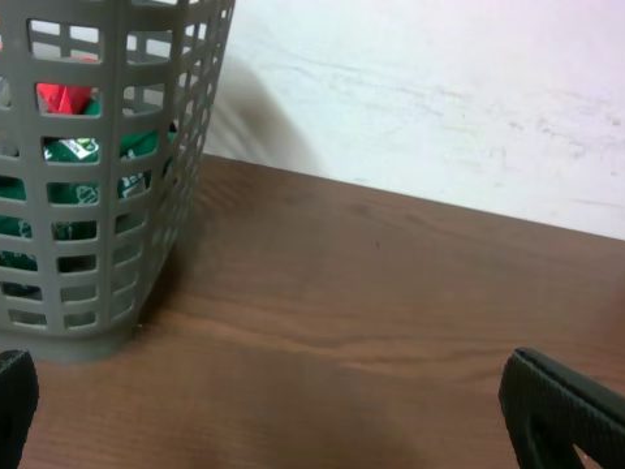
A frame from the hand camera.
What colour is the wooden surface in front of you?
Brown
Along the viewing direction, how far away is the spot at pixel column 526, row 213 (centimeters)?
66.0
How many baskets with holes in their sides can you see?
One
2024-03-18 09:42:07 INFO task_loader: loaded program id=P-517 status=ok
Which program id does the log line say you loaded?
The log line says I loaded program P-517.
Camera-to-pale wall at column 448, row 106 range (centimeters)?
57.9
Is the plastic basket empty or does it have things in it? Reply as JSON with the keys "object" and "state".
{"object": "plastic basket", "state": "has things in it"}
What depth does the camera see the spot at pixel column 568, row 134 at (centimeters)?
59.9
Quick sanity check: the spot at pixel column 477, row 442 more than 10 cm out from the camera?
yes
